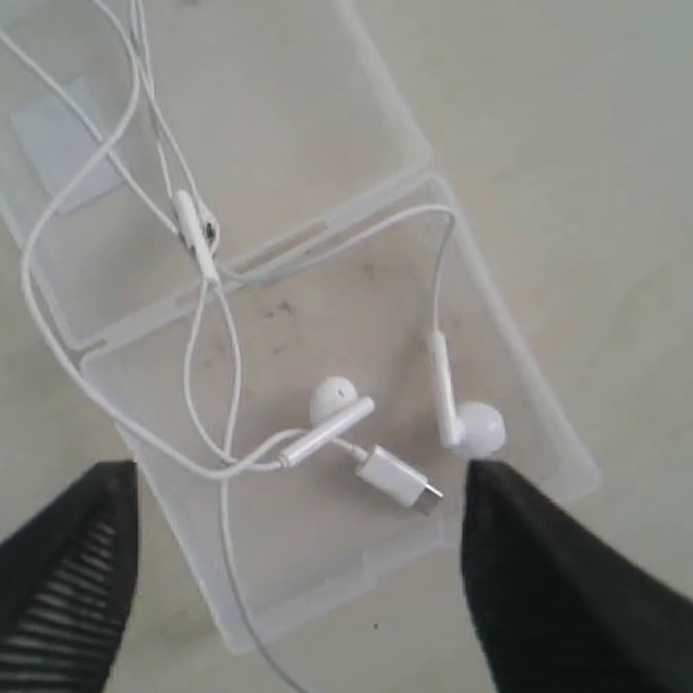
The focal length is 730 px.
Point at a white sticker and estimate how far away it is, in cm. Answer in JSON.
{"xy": [63, 139], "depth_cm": 21.2}
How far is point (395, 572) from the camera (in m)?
0.218
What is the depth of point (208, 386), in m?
0.216
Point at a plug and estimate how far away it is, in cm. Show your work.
Pixel: (398, 479)
Edges: (366, 459), (434, 505)
Apparent size = sqrt((434 - 366)^2 + (505 - 459)^2) = 82 px
True size: about 2.5 cm
Distance = focal length * true size / apparent size = 730 * 2.5 / 82 = 22.3 cm
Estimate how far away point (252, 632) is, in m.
0.223
